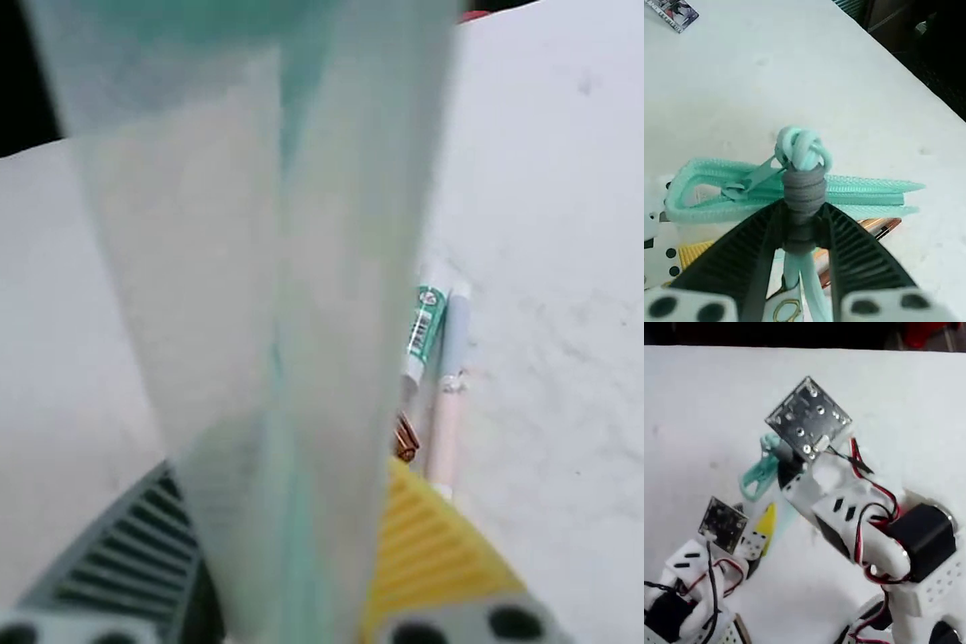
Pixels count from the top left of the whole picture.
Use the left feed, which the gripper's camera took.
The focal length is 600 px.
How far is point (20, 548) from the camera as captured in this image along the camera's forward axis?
251mm

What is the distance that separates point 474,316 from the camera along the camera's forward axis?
0.341 metres

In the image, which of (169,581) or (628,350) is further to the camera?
(628,350)

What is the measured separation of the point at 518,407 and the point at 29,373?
0.250m

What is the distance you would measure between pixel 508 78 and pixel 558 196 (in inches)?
7.18

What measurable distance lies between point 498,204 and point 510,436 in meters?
0.188

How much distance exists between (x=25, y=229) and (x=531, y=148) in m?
0.369

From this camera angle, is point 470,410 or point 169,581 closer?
point 169,581

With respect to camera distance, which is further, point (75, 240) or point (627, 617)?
point (75, 240)

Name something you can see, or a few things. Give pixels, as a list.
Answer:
- pouch (246, 268)

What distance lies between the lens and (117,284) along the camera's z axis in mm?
362

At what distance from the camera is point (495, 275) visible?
365 mm

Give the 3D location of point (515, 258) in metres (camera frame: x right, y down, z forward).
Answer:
(0.118, -0.039, 0.375)

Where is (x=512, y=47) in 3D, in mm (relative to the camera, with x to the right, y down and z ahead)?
(185, -265, 592)

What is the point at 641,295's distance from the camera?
350mm

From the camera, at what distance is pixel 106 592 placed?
0.064 meters

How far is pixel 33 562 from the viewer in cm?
24.7

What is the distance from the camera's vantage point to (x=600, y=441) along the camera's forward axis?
283mm
